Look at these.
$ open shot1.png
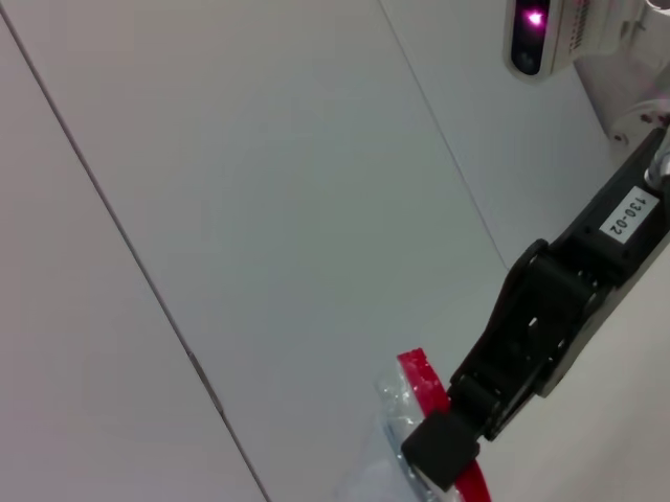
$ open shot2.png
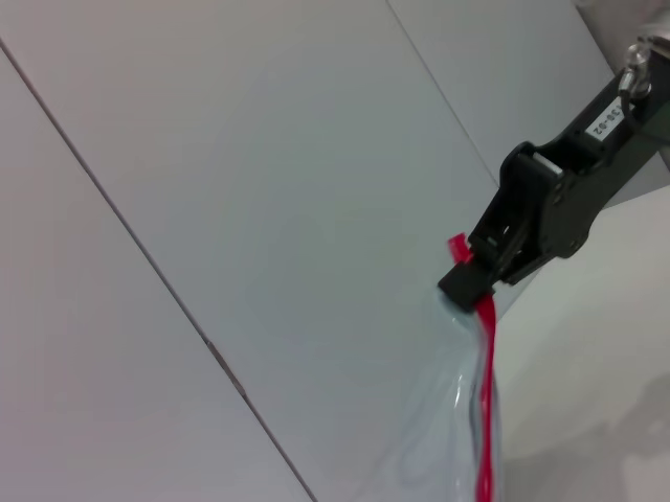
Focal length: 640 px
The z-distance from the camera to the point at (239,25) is 50.4 cm.
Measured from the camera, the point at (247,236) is 46.2 cm away.
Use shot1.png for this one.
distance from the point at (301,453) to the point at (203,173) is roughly 21.3 cm
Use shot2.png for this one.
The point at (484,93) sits 71.9 cm from the camera.
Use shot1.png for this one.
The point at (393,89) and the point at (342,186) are 14.0 cm apart.
